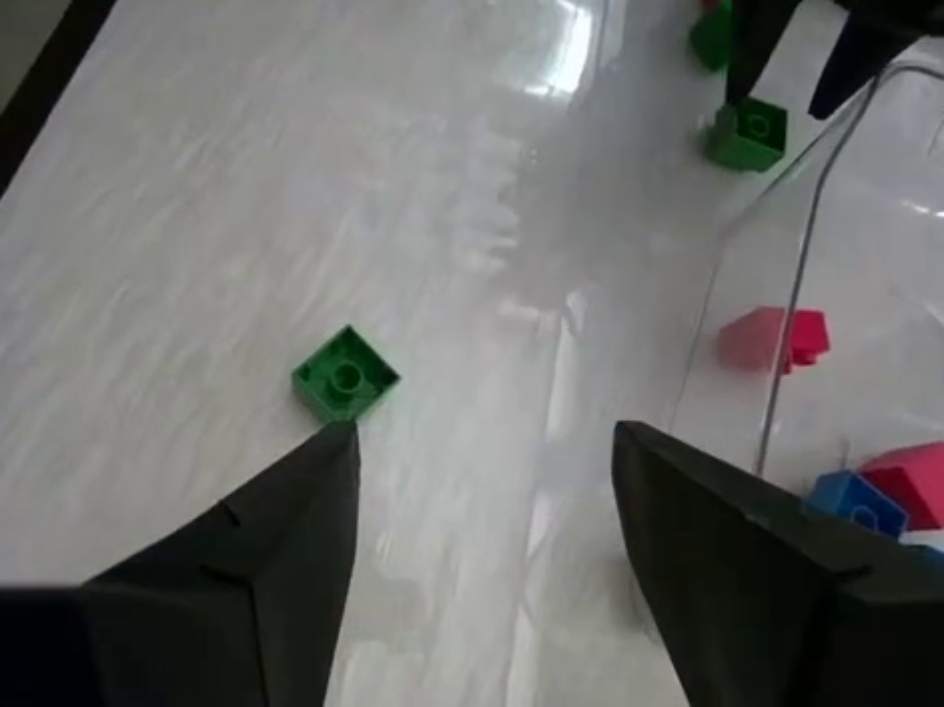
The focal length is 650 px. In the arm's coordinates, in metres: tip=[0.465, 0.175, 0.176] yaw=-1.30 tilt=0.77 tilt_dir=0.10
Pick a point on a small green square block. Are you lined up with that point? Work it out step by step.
Small green square block: pixel (343, 379)
Spot straight below the gripper: (377, 552)
Gap right in the picture ≈ -0.018 m
Gap up in the picture ≈ 0.068 m
Picture right, in the arm's axes = (cos(yaw), sin(yaw)) = (cos(-1.30), sin(-1.30)) = (0.267, -0.964)
Picture up, in the arm's axes = (-sin(yaw), cos(yaw)) = (0.964, 0.267)
Move = gap right * picture right + gap up * picture up = -0.018 * (0.267, -0.964) + 0.068 * (0.964, 0.267) = (0.061, 0.036) m
New position = tip + move = (0.465, 0.175) + (0.061, 0.036) = (0.526, 0.211) m
Distance to move = sqrt(0.061^2 + 0.036^2) = 0.071 m
Lined up (within 0.02 m)? 0.071 >= 0.02, so no
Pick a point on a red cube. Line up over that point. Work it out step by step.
Red cube: pixel (918, 475)
Spot straight below the gripper: (377, 552)
Gap right in the picture ≈ 0.239 m
Gap up in the picture ≈ 0.034 m
Picture right, in the arm's axes = (cos(yaw), sin(yaw)) = (cos(-1.30), sin(-1.30)) = (0.267, -0.964)
Picture up, in the arm's axes = (-sin(yaw), cos(yaw)) = (0.964, 0.267)
Move = gap right * picture right + gap up * picture up = 0.239 * (0.267, -0.964) + 0.034 * (0.964, 0.267) = (0.097, -0.221) m
New position = tip + move = (0.465, 0.175) + (0.097, -0.221) = (0.562, -0.046) m
Distance to move = sqrt(0.097^2 + (-0.221)^2) = 0.241 m
Lined up already (within 0.02 m)? 0.241 >= 0.02, so no
